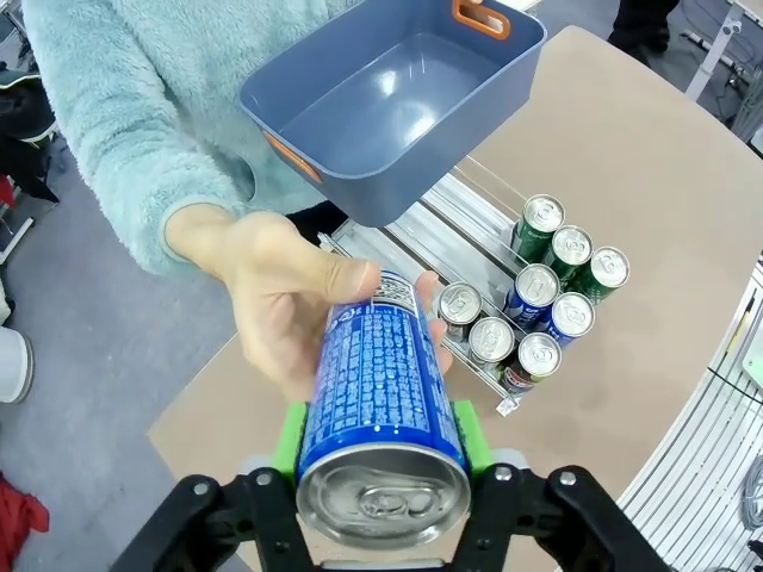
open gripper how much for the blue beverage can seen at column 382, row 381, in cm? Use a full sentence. The true width of the blue beverage can seen at column 382, row 381 is 4 cm.
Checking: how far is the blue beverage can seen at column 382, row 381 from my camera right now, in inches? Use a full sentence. The camera sees the blue beverage can seen at column 382, row 381 at a depth of 5 in.
